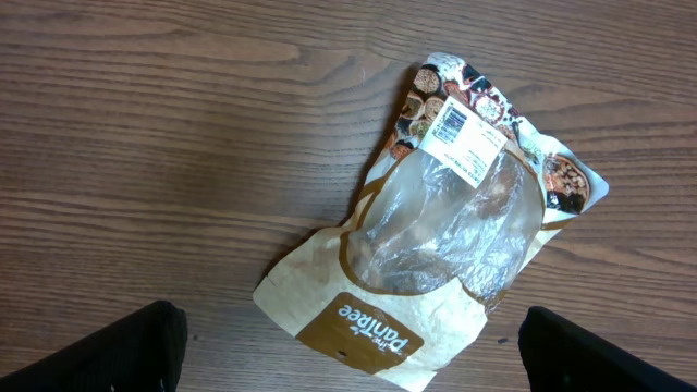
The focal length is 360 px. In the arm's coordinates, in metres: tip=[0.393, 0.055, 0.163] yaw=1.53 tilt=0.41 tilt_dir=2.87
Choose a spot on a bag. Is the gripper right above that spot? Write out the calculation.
Bag: at (447, 235)
Going straight down, the gripper lands at: (325, 230)
Gap right in the picture ≈ 0.074 m
Gap up in the picture ≈ 0.004 m
Picture right, in the arm's axes = (cos(yaw), sin(yaw)) = (cos(1.53), sin(1.53)) = (0.041, 0.999)
Picture up, in the arm's axes = (-sin(yaw), cos(yaw)) = (-0.999, 0.041)
Move = gap right × picture right + gap up × picture up = 0.074 × (0.041, 0.999) + 0.004 × (-0.999, 0.041) = (-0.001, 0.074) m
New position = tip + move = (0.393, 0.055) + (-0.001, 0.074) = (0.392, 0.129) m
Distance to move = √((-0.001)² + 0.074²) = 0.074 m
Lined up (within 0.02 m)? 0.074 ≥ 0.02, so no
